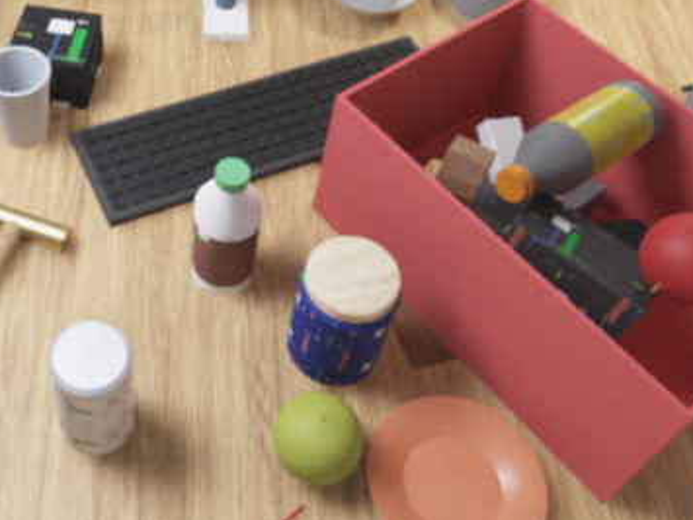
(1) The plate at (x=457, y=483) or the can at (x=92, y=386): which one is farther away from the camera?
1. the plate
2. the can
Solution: 1
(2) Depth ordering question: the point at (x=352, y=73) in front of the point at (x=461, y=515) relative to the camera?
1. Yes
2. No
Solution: 2
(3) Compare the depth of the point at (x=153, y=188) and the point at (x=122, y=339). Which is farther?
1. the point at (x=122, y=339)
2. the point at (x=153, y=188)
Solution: 2
